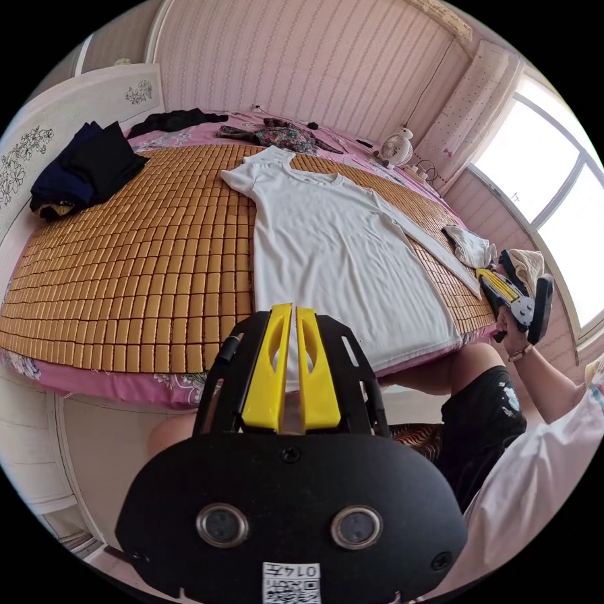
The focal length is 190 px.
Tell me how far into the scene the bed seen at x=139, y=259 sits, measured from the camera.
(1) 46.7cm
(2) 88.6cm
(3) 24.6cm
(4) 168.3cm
3
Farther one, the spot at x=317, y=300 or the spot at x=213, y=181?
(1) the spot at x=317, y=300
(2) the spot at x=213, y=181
2
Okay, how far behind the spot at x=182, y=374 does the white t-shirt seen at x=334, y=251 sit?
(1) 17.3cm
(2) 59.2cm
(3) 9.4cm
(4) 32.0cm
1
